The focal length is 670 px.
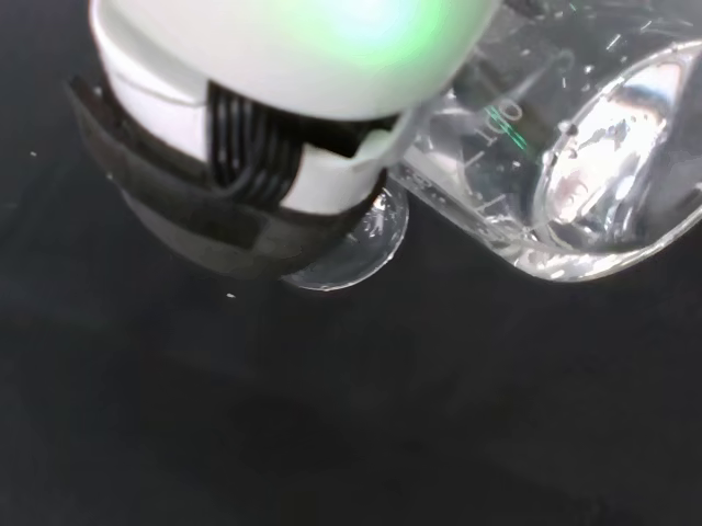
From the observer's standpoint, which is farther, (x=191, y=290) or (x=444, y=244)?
(x=191, y=290)

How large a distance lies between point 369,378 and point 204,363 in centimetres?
6.9

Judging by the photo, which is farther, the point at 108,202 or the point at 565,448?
the point at 108,202

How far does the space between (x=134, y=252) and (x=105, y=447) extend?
0.088 m

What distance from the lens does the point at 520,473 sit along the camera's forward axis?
210 mm

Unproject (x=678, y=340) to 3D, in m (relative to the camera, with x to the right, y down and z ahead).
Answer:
(0.103, 0.024, 0.214)

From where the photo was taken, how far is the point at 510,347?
230mm

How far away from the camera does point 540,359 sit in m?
0.225

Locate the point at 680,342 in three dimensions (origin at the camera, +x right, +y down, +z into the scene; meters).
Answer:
(0.103, 0.025, 0.214)

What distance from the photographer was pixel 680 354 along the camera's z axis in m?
0.212

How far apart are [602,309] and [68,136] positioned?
0.927 ft

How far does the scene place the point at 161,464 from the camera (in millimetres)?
250

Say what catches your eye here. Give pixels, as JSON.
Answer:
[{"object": "held beaker", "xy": [570, 164]}]

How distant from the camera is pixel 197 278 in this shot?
28.6 cm

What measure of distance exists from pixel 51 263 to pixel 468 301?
0.656 ft

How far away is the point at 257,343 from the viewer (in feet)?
0.859

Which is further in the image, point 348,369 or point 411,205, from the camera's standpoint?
point 411,205

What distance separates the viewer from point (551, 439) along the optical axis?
212 mm
